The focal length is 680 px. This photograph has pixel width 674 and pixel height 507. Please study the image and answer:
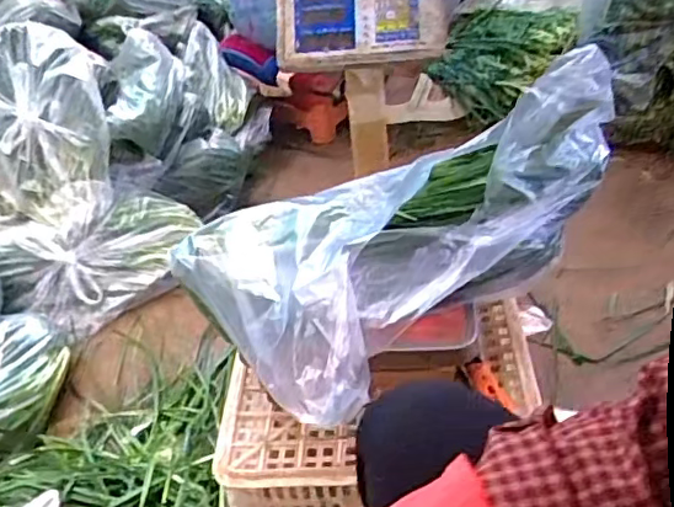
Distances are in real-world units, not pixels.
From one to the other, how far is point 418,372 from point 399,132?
3.180 feet

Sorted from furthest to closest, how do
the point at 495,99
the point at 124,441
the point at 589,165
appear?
the point at 495,99 → the point at 124,441 → the point at 589,165

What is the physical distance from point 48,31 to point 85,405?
2.494ft

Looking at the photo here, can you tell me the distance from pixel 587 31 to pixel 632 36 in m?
0.134

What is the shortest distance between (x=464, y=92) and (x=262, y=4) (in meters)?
0.525

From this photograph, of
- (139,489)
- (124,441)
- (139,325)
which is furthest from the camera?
(139,325)

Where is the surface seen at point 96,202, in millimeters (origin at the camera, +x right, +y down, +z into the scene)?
(-457, -97, 1298)

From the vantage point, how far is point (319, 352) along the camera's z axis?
2.070 ft

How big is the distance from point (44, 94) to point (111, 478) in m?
0.747

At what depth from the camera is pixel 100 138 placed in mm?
1317

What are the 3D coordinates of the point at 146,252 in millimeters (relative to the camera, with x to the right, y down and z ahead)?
(-360, -1, 1292)

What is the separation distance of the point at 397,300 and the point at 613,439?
32.2 cm

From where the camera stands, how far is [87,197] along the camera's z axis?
1.291 metres

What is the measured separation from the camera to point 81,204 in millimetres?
1279

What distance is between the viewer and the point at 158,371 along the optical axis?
114.6cm

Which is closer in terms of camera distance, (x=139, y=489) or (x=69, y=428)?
(x=139, y=489)

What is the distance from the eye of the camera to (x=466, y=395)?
1.905 ft

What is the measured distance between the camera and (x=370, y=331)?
68.7cm

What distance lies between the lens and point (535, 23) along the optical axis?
167.1 cm

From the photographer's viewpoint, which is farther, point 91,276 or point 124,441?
point 91,276

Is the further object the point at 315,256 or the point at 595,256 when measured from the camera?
the point at 595,256

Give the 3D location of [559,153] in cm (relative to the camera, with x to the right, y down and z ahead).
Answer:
(23.7, -10.7, 72.9)

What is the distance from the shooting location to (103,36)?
1468 mm
